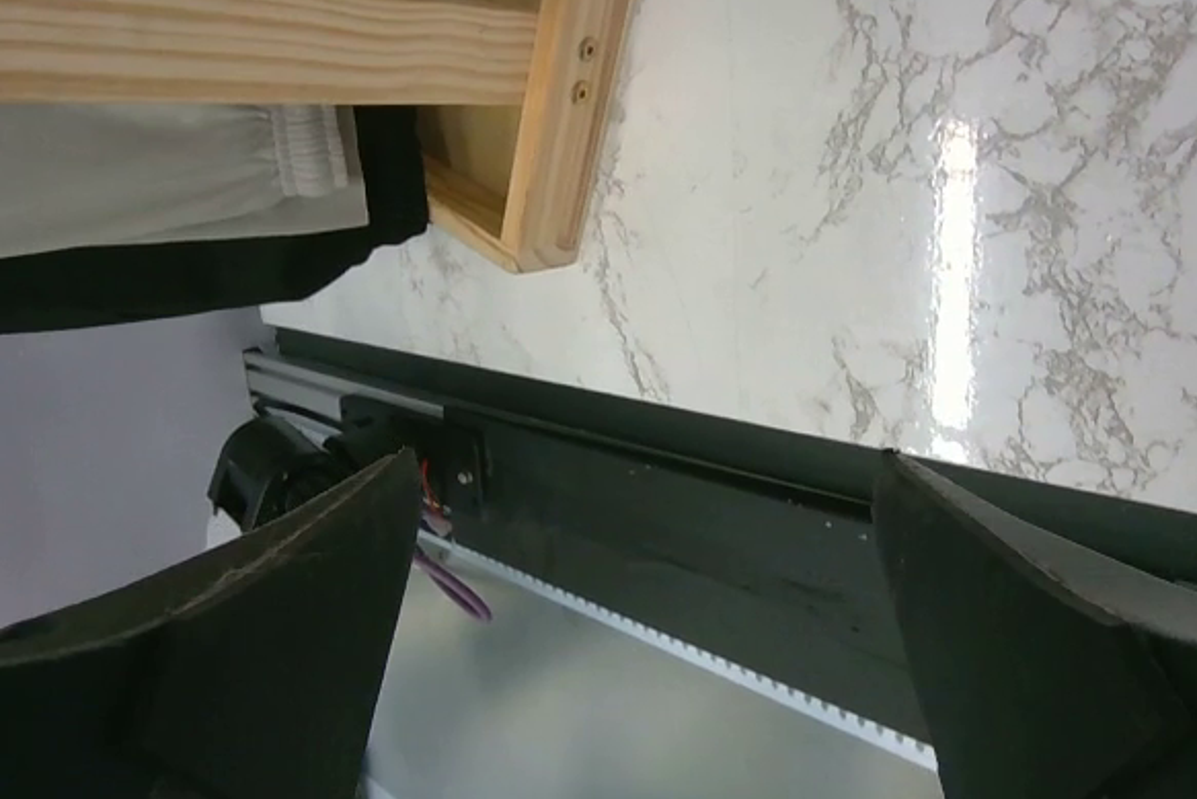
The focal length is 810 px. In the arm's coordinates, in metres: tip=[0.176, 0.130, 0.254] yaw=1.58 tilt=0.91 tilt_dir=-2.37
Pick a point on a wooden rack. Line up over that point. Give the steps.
Wooden rack: pixel (514, 50)
Spot straight below the gripper: (1040, 296)
Error right in the image ≈ -0.242 m
Error up in the image ≈ 0.107 m
Image right, in the arm's axes = (cos(yaw), sin(yaw)) = (cos(1.58), sin(1.58)) = (-0.009, 1.000)
Image up, in the arm's axes = (-sin(yaw), cos(yaw)) = (-1.000, -0.009)
Move = error right × image right + error up × image up = -0.242 × (-0.009, 1.000) + 0.107 × (-1.000, -0.009) = (-0.105, -0.243) m
New position = tip + move = (0.176, 0.130) + (-0.105, -0.243) = (0.071, -0.113) m
Distance to move = √((-0.105)² + (-0.243)²) = 0.265 m
Already lined up (within 0.02 m)? 0.265 ≥ 0.02, so no
